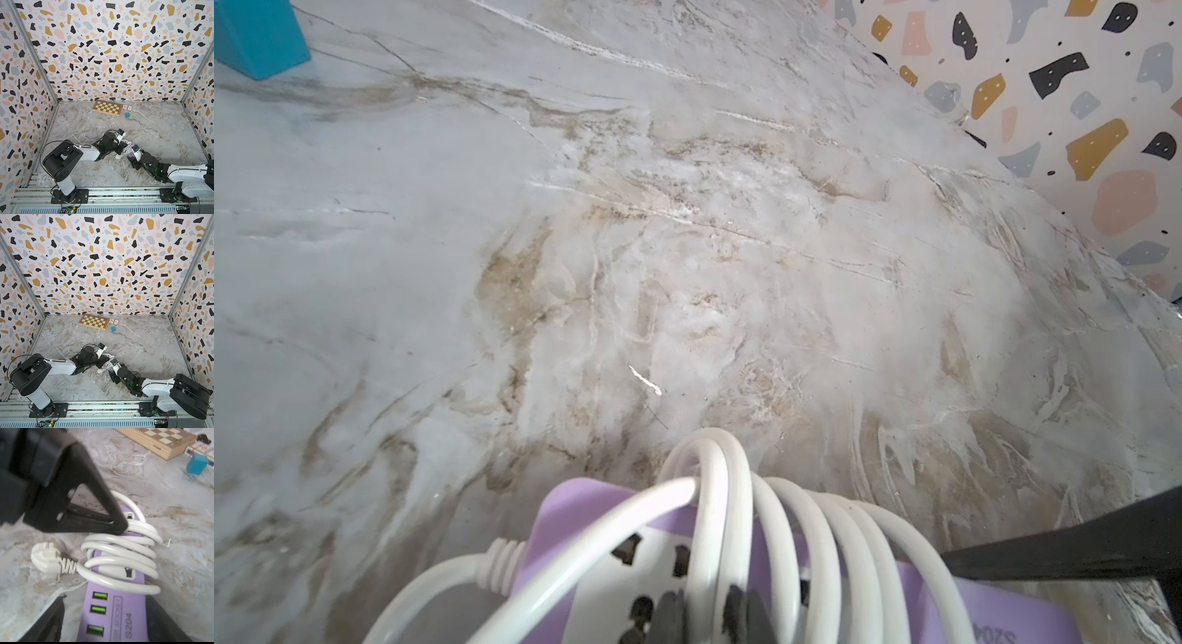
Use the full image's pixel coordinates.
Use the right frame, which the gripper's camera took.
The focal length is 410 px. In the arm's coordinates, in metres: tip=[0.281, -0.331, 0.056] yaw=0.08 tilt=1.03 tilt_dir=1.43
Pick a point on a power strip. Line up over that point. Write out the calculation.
Power strip: at (1014, 633)
Where the gripper would land: (712, 613)
Error right in the image ~ 0.084 m
Error up in the image ~ -0.005 m
Image right, in the arm's axes = (cos(yaw), sin(yaw)) = (cos(0.08), sin(0.08)) = (0.997, 0.080)
Image up, in the arm's axes = (-sin(yaw), cos(yaw)) = (-0.080, 0.997)
Move = error right * image right + error up * image up = 0.084 * (0.997, 0.080) + (-0.005) * (-0.080, 0.997) = (0.084, 0.002) m
New position = tip + move = (0.281, -0.331) + (0.084, 0.002) = (0.365, -0.329) m
Length of the move = sqrt(0.084**2 + 0.002**2) = 0.084 m
Lined up before moving (within 0.02 m)? 0.084 >= 0.02, so no
